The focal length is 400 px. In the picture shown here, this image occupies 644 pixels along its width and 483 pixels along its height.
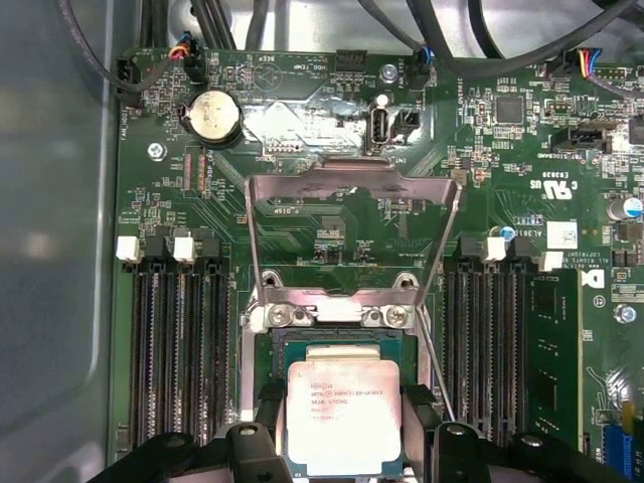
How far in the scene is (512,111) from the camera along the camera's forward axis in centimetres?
17.0

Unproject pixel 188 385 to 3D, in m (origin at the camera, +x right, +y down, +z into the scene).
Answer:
(-0.054, 0.056, 0.159)

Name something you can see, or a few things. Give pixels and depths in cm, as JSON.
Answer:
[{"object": "cpu", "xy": [340, 415], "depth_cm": 14.7}, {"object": "open socket", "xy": [342, 333], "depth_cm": 15.9}]

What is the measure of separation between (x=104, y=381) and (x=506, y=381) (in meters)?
0.162

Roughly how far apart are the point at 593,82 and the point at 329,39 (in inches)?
4.38

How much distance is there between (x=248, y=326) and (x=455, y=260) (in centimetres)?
8.8

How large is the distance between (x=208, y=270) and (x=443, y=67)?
0.395 feet

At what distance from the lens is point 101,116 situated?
0.155 meters

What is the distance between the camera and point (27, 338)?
117mm

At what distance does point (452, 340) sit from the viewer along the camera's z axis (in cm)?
16.3

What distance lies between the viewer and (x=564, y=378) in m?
0.139

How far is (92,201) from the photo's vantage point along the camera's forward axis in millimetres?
150

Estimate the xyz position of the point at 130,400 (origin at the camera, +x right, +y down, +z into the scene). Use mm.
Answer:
(-77, 62, 158)

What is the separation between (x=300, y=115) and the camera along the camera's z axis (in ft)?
0.548

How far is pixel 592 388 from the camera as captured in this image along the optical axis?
16.7cm

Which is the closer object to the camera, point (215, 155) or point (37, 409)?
point (37, 409)

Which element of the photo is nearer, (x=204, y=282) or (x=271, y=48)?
(x=204, y=282)

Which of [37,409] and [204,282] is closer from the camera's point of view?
[37,409]
